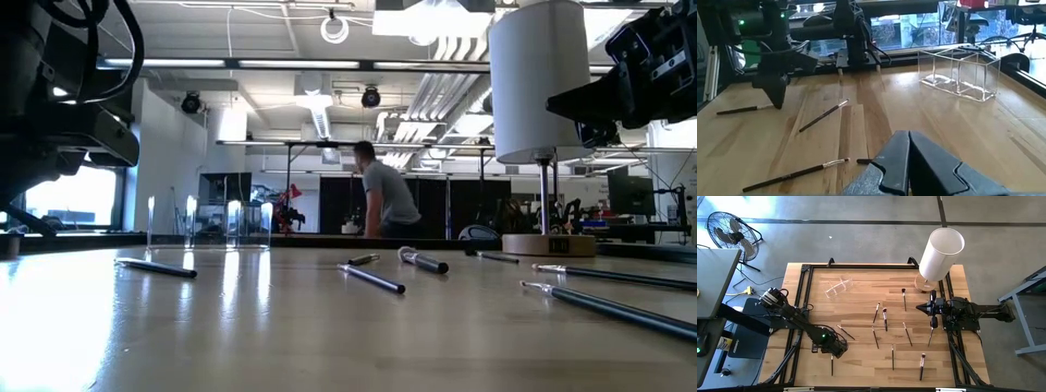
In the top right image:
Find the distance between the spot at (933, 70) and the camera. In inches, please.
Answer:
25.2 in, roughly.
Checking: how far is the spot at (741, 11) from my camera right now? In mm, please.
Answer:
It's about 447 mm away.
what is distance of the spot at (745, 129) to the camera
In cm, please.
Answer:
I'd say 50.1 cm.
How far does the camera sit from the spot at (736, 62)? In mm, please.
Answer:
It's about 734 mm away.
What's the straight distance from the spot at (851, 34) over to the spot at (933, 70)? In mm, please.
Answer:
Approximately 246 mm.
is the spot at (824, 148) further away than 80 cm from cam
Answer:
no
